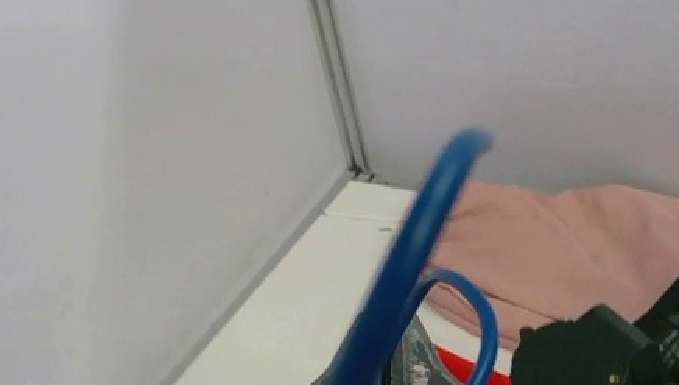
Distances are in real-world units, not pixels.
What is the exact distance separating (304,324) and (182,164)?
0.257 m

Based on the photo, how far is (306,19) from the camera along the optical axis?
3.389 feet

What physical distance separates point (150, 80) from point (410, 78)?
0.408 meters

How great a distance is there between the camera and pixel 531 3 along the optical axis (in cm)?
87.8

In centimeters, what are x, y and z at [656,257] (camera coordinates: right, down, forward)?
(40.2, 8.3, 81.8)

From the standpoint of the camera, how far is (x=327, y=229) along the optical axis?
41.03 inches

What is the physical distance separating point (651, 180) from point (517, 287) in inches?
11.38

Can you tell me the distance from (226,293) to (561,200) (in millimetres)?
492

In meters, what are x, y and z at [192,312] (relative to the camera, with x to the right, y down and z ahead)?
(-0.194, 0.161, 0.910)

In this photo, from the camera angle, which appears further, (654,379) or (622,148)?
(622,148)

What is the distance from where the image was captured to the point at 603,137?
932mm

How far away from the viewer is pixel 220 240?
3.072 feet

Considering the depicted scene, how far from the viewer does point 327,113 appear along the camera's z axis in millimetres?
1113

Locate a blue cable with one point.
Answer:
(380, 331)

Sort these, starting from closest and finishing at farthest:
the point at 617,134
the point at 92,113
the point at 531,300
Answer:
1. the point at 92,113
2. the point at 531,300
3. the point at 617,134

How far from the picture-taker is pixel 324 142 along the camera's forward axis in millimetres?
1119

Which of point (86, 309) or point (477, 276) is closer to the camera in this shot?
point (86, 309)

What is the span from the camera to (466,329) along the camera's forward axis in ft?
2.670
